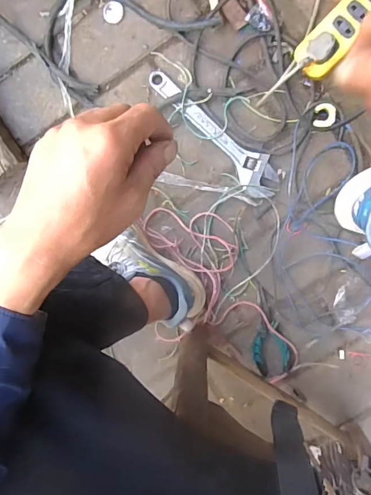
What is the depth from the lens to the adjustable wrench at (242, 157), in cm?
72.1
